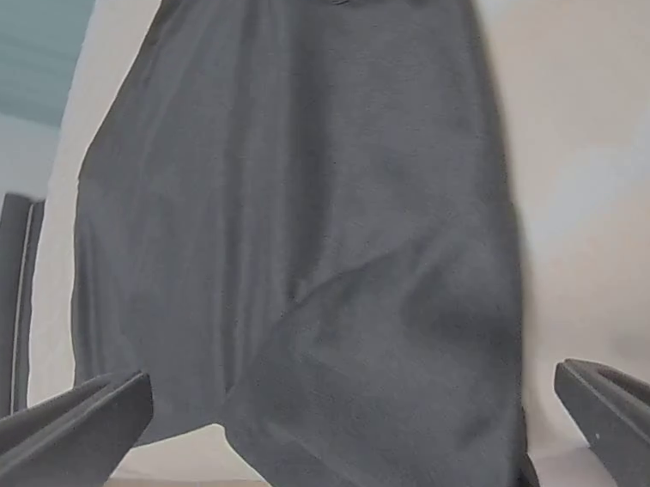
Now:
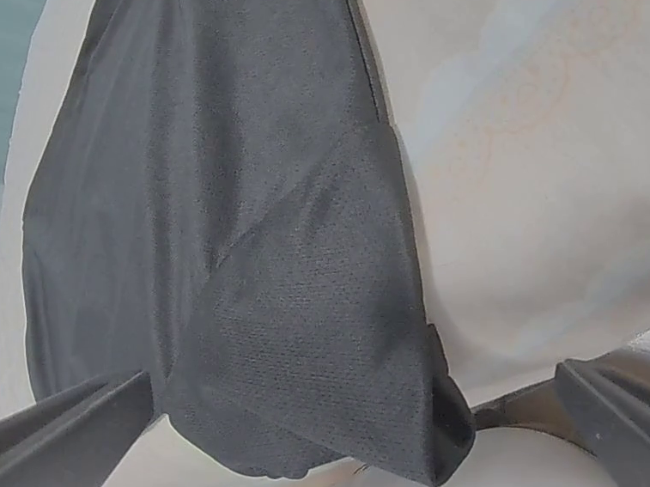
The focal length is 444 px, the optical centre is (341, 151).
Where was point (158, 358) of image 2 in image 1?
[219, 370]
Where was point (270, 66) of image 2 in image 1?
[375, 96]
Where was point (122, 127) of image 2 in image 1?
[195, 115]
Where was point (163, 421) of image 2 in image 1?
[214, 431]
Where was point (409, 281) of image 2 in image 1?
[511, 371]
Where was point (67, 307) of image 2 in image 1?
[119, 283]
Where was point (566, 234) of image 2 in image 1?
out of view
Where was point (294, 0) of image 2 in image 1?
[407, 26]
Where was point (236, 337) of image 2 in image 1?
[314, 383]
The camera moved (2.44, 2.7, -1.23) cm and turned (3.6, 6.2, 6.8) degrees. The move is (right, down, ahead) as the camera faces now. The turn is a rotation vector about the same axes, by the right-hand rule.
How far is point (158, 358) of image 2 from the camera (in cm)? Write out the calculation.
Same point in image 1: (219, 370)
Lens distortion: too large to triangulate
Depth ≈ 21.5 cm
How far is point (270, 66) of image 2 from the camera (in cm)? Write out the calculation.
Same point in image 1: (375, 96)
Lens distortion: small
Without the rotation = (375, 96) rotated by (-3.6, -6.2, -6.8) degrees = (322, 123)
Shift in y = 123 - 66 = 57 px
Pixels from centre = 123 - 151 = -28 px
Depth = (focal length * move down - pixels from centre * move ahead) / shift = (444 * 2.7 - (-28) * (-1.23)) / 57 = (1198.8 - 34.44) / 57 = 1164.36 / 57 = 20.4 cm
